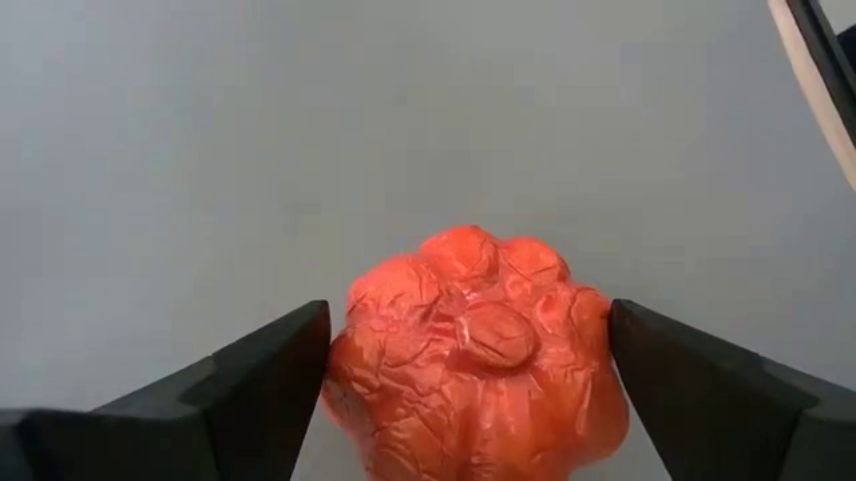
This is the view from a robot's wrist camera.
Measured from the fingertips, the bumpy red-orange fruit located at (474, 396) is 0.027 meters away.
